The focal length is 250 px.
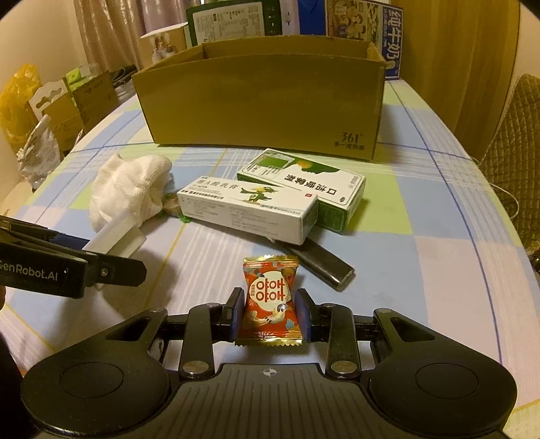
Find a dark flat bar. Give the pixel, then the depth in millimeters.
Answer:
(317, 267), 188 millimeters

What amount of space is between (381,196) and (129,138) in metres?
0.444

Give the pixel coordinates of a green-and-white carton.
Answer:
(304, 189)

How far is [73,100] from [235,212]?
1230mm

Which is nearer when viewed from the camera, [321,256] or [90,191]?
[321,256]

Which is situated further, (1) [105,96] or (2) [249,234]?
(1) [105,96]

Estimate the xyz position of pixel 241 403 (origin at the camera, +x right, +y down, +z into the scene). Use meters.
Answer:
(-0.006, 0.037, 0.045)

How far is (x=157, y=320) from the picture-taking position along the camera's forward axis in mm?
73

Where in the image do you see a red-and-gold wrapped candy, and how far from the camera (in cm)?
(269,297), 12.2 cm

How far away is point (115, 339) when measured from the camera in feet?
0.206

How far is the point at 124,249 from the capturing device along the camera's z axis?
16.0 cm

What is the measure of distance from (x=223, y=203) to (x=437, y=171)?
0.278 m

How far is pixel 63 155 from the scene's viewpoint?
35.70 inches

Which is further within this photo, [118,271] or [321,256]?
[321,256]

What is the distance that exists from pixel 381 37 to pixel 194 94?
0.499 metres

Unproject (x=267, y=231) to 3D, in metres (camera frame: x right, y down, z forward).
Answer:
(-0.002, -0.001, 0.201)

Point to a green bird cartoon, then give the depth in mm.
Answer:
(258, 197), 202 mm

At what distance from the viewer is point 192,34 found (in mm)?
403

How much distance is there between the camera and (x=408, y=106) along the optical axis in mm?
413

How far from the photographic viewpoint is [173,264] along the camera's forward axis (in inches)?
8.28

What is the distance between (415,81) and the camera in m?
0.572
